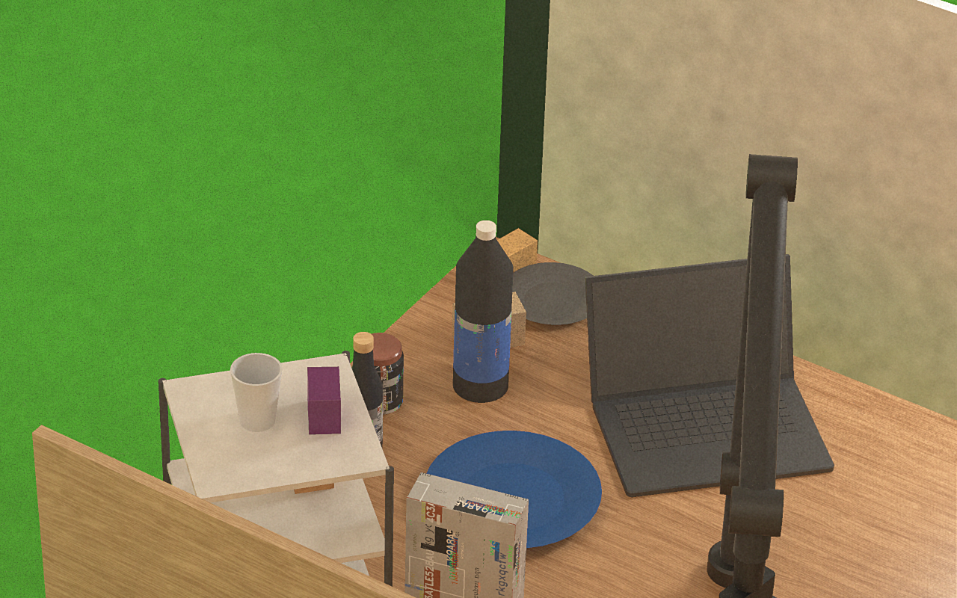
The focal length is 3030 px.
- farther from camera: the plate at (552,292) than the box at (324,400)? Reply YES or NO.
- YES.
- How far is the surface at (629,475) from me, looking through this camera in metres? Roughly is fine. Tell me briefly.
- Somewhere near 4.6 m.
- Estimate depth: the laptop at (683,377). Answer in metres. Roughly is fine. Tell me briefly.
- Roughly 4.7 m from the viewpoint.
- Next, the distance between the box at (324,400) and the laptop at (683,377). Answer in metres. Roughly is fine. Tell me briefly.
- Straight line: 0.8 m.
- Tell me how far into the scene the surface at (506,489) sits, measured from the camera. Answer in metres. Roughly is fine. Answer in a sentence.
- The camera is 4.6 m from the surface at (506,489).
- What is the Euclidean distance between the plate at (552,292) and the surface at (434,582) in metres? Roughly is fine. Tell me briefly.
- Around 0.8 m, point to point.
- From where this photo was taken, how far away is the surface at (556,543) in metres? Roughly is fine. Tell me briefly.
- Close to 4.5 m.
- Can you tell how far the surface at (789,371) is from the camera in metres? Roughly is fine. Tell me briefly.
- 4.8 m.
